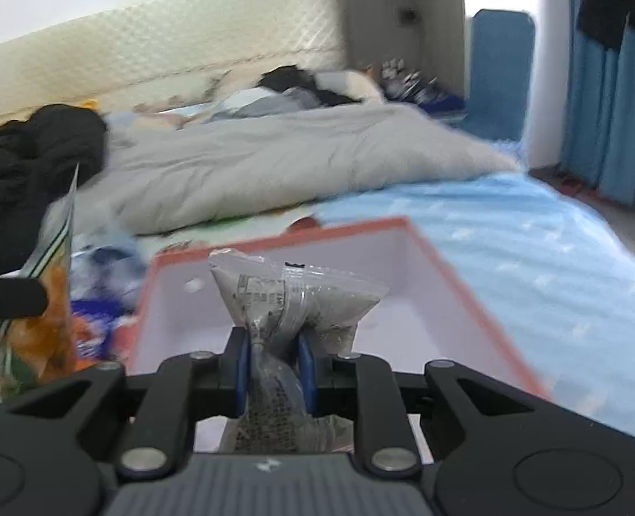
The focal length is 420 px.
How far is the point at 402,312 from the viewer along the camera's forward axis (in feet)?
1.716

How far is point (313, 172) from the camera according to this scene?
0.796 meters

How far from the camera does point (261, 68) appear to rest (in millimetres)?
1772

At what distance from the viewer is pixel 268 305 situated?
132 mm

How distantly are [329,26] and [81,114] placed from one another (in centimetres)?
139.1

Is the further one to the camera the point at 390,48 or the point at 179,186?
the point at 390,48

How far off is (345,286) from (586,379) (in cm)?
39.7

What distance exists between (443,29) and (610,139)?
1.003 meters

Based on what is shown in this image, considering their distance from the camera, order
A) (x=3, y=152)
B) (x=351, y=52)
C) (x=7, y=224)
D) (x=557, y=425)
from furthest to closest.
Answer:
(x=351, y=52)
(x=3, y=152)
(x=7, y=224)
(x=557, y=425)

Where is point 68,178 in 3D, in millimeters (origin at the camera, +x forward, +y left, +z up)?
(717, 482, 153)

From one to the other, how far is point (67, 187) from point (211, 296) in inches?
18.31

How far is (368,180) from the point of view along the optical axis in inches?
31.77

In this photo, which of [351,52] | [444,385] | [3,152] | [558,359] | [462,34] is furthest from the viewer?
[351,52]

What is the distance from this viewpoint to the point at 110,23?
5.010 feet

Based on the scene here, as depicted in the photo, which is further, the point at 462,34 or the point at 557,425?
the point at 462,34

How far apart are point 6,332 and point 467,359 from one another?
0.367m

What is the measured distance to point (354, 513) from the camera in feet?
0.158

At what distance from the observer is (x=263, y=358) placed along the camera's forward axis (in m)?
0.127

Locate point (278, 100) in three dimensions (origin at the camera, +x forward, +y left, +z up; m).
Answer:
(1.261, 0.116, 0.488)

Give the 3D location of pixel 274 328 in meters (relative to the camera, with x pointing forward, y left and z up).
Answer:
(0.130, 0.013, -0.022)

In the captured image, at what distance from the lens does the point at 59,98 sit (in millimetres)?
1594

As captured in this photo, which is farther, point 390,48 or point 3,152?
point 390,48

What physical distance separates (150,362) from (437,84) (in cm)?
192.5
